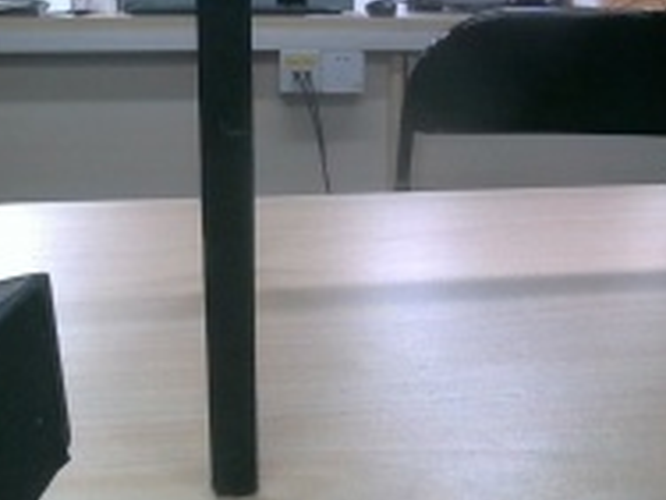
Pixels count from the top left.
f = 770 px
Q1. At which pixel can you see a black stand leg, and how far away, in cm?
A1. (224,179), 14 cm

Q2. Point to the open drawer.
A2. I can't spot any open drawer.

